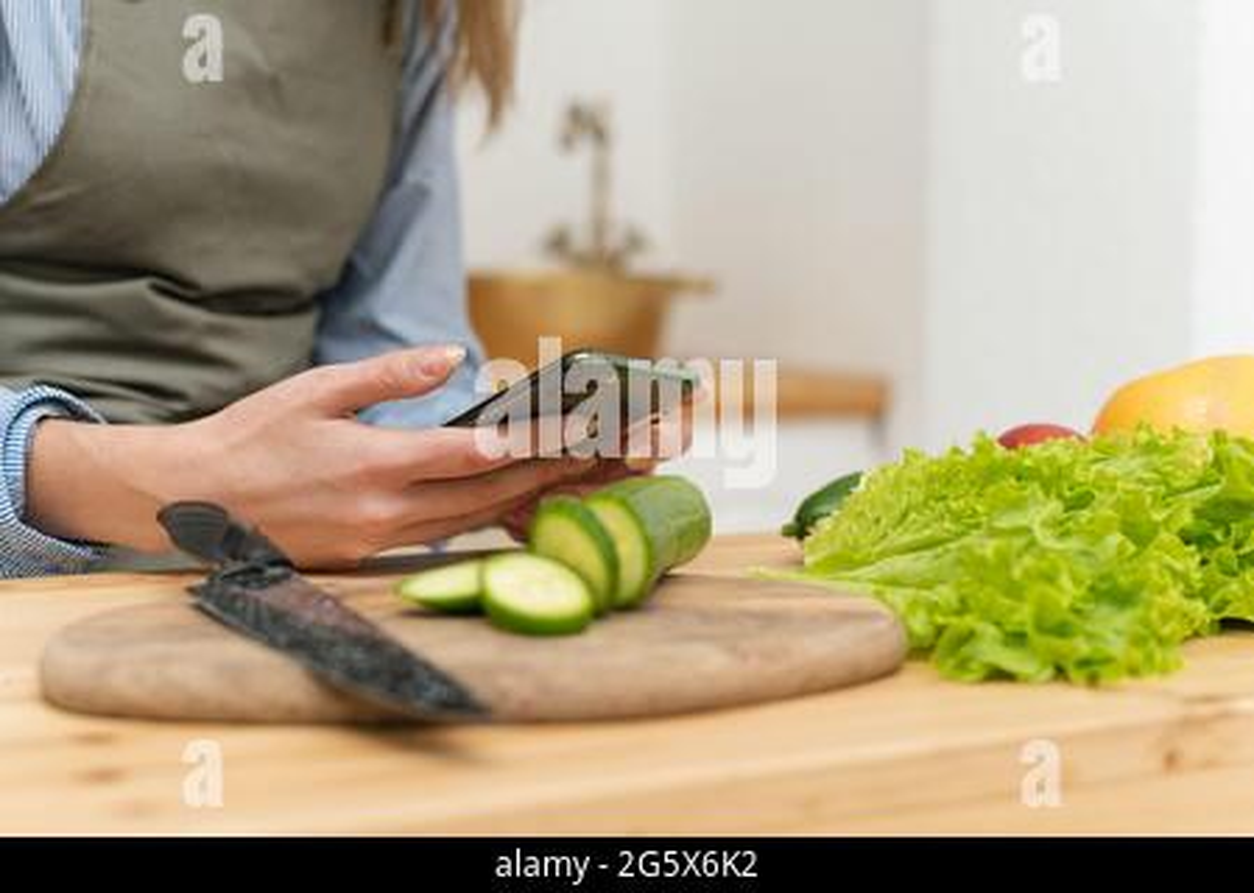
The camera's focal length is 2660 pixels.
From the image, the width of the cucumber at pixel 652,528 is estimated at 2.0 in.
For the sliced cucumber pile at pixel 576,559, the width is 1.9 in.
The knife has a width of 1.1 in.
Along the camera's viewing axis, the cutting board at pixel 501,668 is 38.5 in out.
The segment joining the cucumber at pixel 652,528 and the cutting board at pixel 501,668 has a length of 5.5 in.
